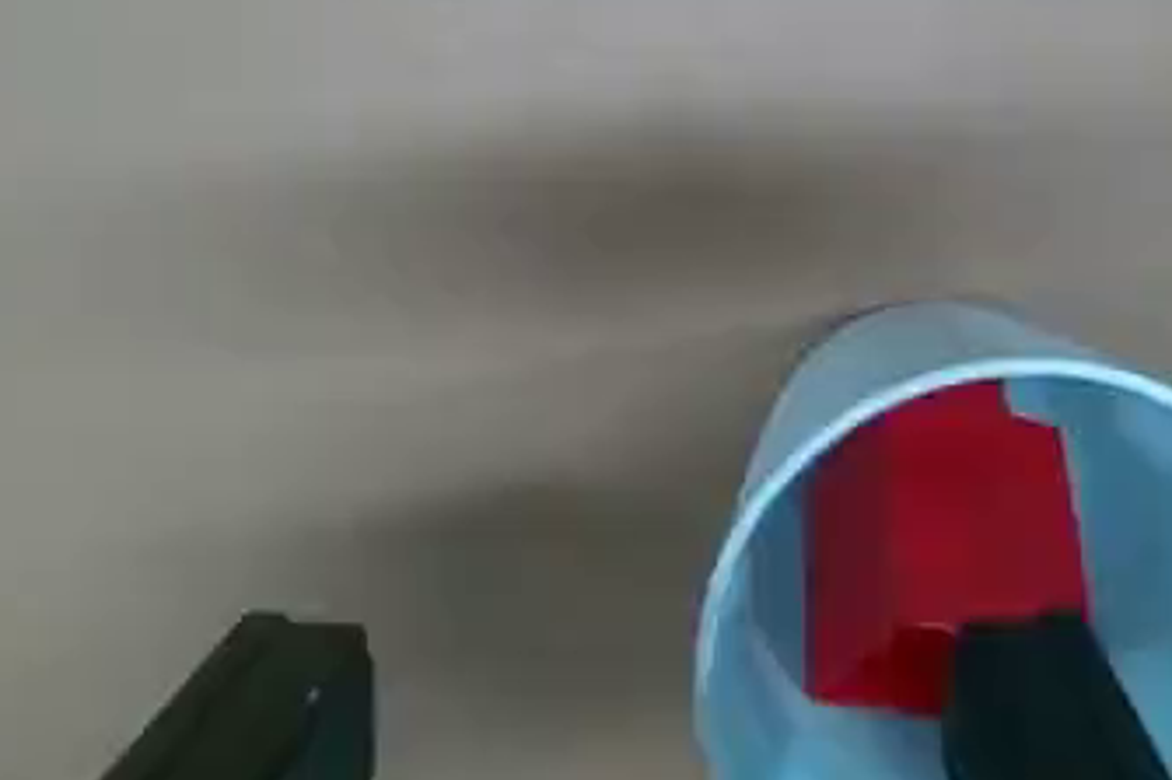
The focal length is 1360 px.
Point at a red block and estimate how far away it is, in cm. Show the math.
Location: (942, 526)
Edge pixels: (806, 550), (1079, 550)
Size in pixels = 1079 - 806 = 273 px
True size: about 4.1 cm
Depth = focal length * true size / size in pixels = 1360 * 4.1 / 273 = 20.4 cm
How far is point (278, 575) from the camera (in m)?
0.24
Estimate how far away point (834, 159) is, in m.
0.23
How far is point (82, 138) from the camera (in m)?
0.23
